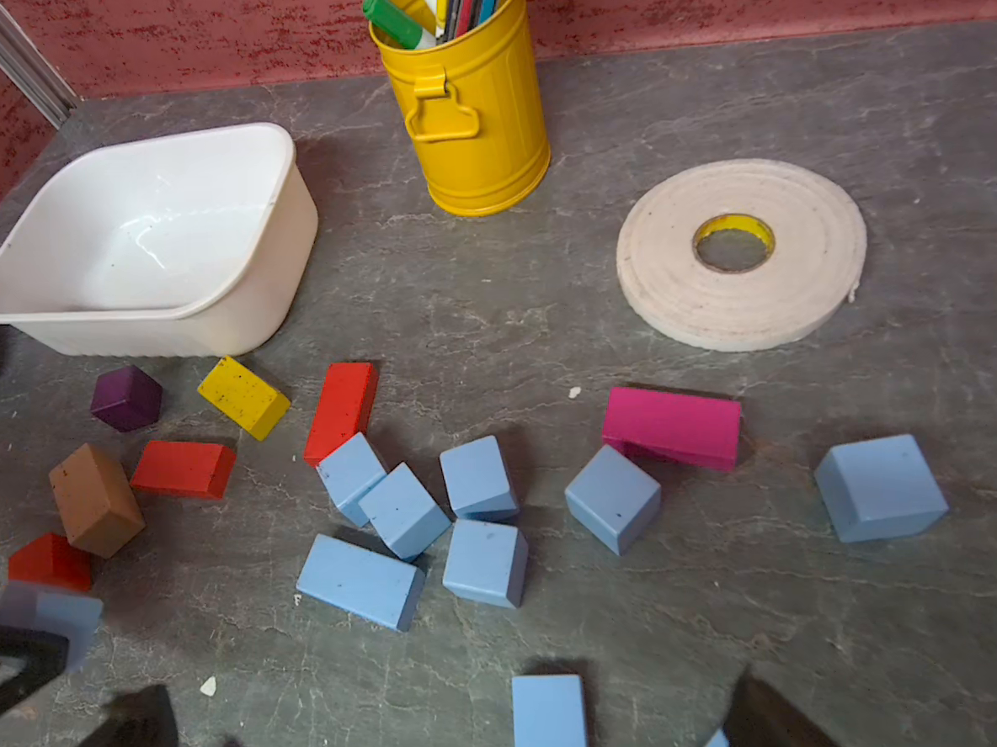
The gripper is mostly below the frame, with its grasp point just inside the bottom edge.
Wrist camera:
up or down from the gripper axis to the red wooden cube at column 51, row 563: down
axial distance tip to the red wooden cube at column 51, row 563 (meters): 0.187
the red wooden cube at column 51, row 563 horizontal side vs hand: left
